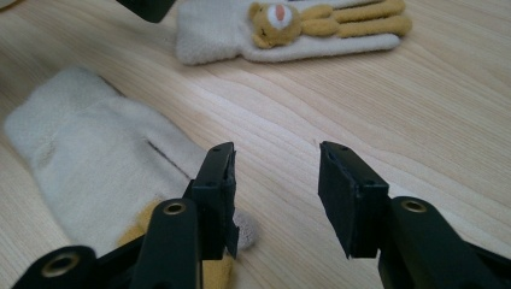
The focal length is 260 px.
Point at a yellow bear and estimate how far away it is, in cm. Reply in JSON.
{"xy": [279, 22], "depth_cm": 20.3}
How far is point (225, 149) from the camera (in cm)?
9.7
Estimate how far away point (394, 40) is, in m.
0.215
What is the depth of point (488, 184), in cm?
16.8
